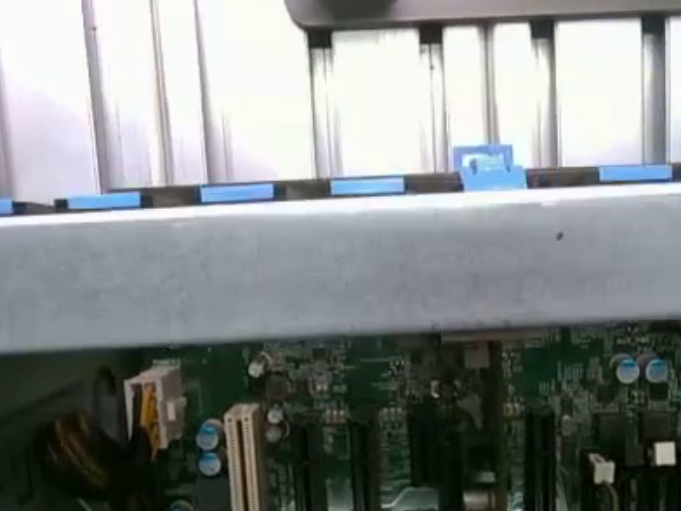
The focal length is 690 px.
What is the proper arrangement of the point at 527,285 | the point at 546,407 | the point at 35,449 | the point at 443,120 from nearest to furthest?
the point at 527,285, the point at 35,449, the point at 546,407, the point at 443,120

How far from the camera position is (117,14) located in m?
0.27

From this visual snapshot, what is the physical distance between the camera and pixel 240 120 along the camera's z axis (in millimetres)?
264

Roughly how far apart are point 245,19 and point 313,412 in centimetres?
14.5

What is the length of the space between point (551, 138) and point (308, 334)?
0.19 meters

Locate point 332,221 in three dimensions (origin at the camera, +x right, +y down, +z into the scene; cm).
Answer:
(-0.1, -0.4, 8.6)

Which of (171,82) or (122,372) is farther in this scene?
(171,82)

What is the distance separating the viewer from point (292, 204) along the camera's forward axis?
0.287ft

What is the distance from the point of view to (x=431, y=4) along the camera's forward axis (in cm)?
25.2

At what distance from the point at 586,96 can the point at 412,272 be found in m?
0.19

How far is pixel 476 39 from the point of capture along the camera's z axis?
0.26 metres

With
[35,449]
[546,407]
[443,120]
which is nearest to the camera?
[35,449]

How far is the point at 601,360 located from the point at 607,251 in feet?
0.54

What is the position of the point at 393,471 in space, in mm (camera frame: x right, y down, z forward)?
(19, 78, 239)

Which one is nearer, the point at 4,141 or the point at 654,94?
the point at 654,94

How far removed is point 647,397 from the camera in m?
0.23

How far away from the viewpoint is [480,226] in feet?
0.28

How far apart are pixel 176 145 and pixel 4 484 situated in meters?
0.14

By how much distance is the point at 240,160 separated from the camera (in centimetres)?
26.4

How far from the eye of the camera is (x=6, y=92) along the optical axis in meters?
0.27

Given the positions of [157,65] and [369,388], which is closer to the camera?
[369,388]

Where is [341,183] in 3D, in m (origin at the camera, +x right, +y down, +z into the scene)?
(0.000, -0.011, 0.108)
